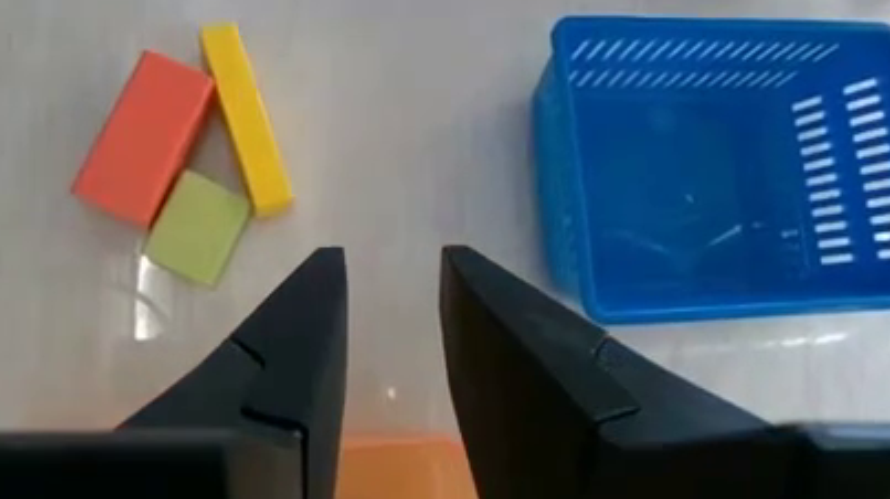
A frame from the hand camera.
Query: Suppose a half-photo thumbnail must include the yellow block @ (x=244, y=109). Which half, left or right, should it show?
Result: Left
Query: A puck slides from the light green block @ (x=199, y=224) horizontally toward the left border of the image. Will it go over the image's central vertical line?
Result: No
